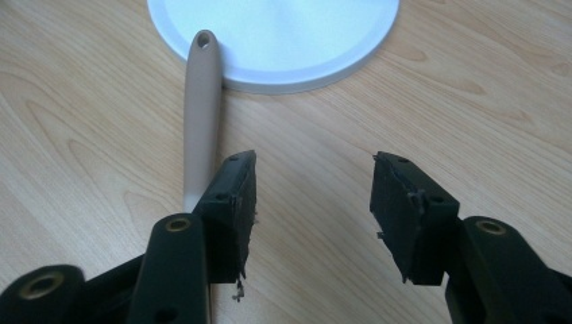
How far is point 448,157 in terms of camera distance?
0.204 metres

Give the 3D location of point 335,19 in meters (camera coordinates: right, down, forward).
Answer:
(0.040, -0.113, 0.233)

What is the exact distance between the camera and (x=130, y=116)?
0.696 ft

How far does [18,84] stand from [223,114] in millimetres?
159

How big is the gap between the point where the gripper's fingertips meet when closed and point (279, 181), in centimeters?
8.5

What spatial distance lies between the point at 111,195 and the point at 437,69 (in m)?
0.255

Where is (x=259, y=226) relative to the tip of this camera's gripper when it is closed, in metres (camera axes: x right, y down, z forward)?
(-0.025, 0.034, 0.074)

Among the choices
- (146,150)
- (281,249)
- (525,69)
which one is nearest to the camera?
(281,249)

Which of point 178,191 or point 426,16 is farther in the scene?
point 426,16

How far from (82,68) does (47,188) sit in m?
0.096

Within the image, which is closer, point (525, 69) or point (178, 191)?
point (178, 191)

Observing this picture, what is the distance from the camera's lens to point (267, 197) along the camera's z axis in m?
0.193

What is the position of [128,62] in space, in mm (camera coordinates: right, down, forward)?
(-123, -77, 228)

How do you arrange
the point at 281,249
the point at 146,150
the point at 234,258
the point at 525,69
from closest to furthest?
the point at 234,258 → the point at 281,249 → the point at 146,150 → the point at 525,69

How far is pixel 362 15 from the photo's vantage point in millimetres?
234

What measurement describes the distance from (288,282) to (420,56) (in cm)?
19.8

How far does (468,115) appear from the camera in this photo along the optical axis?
21.5 cm

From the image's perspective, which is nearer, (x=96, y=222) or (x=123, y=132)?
(x=96, y=222)

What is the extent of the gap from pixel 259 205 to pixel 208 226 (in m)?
0.117

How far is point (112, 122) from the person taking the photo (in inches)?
8.29

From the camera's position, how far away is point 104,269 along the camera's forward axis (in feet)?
0.578

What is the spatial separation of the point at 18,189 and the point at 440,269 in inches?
9.72

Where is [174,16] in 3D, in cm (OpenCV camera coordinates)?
(-8.8, -11.5, 23.1)

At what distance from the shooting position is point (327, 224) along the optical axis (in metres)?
0.187

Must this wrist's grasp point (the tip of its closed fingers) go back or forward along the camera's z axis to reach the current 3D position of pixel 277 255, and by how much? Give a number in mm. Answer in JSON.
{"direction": "forward", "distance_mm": 68}

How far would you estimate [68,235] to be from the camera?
183 mm

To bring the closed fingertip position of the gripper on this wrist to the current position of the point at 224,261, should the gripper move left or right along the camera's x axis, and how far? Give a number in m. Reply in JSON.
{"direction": "left", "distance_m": 0.025}
